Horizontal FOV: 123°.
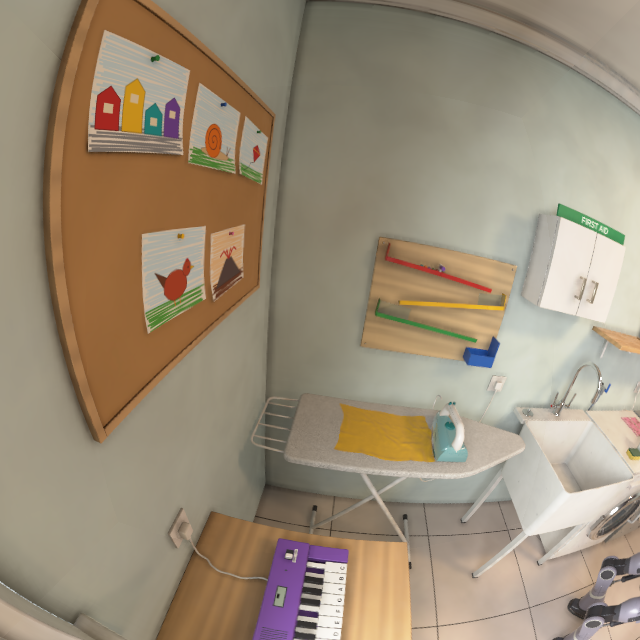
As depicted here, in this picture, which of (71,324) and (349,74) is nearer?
(71,324)

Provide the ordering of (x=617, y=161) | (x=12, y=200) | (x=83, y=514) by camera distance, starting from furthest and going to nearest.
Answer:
(x=617, y=161) → (x=83, y=514) → (x=12, y=200)

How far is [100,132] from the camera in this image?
0.722ft

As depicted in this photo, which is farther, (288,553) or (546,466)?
(546,466)

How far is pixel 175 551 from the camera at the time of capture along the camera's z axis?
0.52m

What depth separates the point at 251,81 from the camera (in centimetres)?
57.6

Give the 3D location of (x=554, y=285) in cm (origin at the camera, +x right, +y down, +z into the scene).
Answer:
(89.7, -13.2, 89.4)

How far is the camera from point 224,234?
638mm

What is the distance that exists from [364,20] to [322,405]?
158.8cm

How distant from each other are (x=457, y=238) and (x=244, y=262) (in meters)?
0.79

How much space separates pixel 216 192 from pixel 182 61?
28.5 centimetres

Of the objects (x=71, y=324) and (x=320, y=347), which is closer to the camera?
(x=71, y=324)

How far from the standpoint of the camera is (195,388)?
63.1 cm

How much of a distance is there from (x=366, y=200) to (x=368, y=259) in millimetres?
226

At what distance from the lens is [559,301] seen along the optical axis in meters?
0.91

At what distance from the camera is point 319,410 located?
113.4cm

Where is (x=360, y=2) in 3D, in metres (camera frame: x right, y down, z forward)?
(0.162, -1.273, 0.702)

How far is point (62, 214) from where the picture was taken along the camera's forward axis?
0.685 ft

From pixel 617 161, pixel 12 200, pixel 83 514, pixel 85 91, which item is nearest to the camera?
pixel 12 200

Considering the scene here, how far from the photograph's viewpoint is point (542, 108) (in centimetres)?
77.0

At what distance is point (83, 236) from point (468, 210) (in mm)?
1163

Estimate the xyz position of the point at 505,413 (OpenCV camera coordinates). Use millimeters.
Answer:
(970, 489, 1303)

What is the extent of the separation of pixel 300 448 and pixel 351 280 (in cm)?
65.1
